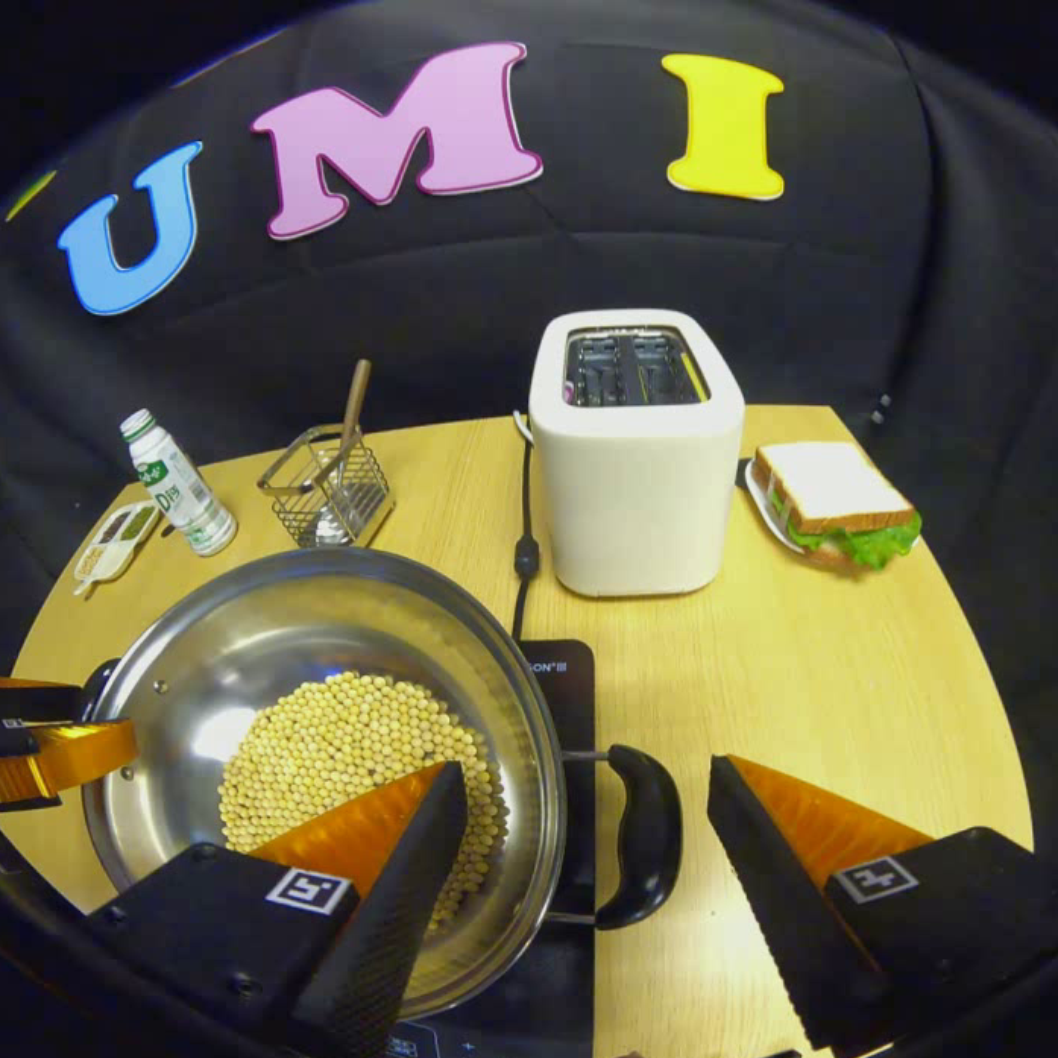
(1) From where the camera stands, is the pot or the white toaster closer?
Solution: pot
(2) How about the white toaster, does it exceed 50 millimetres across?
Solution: yes
